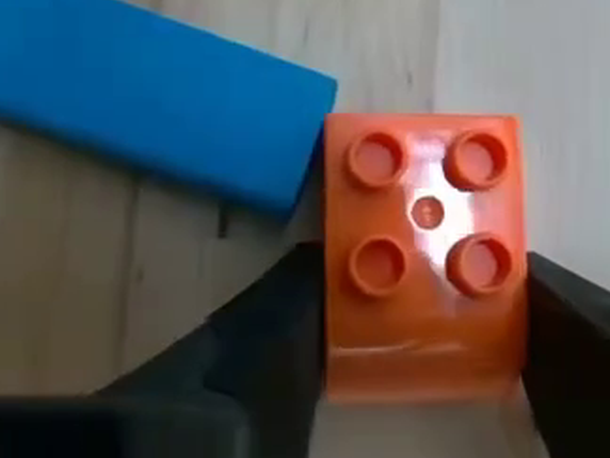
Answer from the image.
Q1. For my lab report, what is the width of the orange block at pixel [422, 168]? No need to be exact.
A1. about 3 centimeters

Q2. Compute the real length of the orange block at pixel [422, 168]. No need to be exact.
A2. about 4 centimeters

